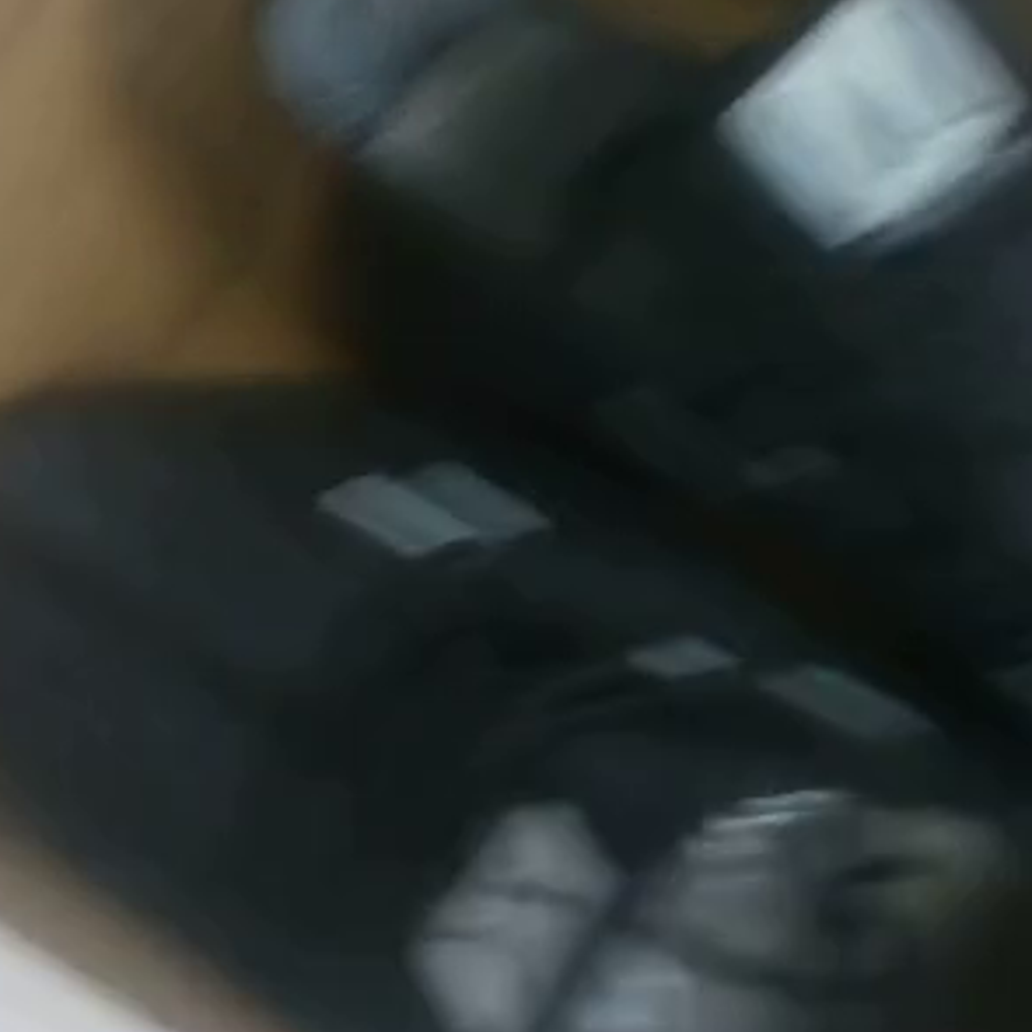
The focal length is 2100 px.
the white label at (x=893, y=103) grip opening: 36 mm.
